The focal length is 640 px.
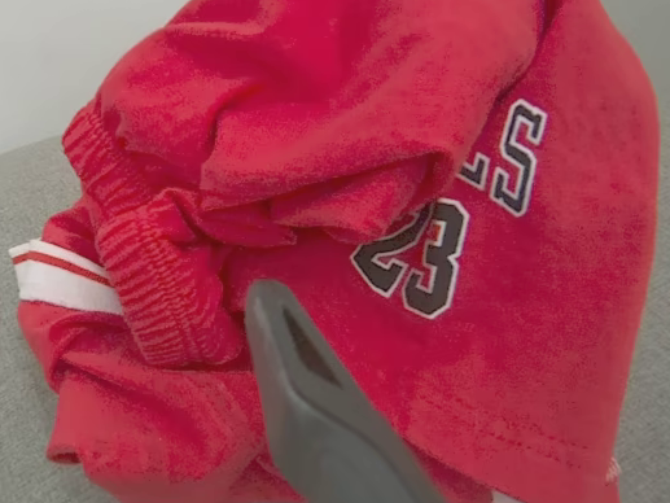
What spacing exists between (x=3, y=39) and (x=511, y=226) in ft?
1.517

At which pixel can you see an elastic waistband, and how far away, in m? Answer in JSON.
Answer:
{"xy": [156, 287], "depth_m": 0.148}

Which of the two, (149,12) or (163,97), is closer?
(163,97)

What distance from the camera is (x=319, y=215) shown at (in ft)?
0.471

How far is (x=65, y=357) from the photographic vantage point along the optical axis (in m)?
0.158

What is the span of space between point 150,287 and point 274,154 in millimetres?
43

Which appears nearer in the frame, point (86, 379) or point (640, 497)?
point (86, 379)

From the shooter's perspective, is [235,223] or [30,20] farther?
[30,20]

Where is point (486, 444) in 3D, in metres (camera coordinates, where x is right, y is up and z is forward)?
(0.031, -0.041, 0.148)

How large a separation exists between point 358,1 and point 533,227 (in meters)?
0.065

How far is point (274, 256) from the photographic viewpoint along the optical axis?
160 millimetres

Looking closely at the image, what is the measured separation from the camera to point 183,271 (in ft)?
0.491

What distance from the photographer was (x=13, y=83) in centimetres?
49.1

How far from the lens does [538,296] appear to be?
0.523ft

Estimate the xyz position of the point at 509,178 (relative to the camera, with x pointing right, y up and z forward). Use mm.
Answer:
(37, 16, 159)

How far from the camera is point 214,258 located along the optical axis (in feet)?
0.518

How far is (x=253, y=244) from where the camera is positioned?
153mm

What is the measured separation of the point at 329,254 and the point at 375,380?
3.2cm
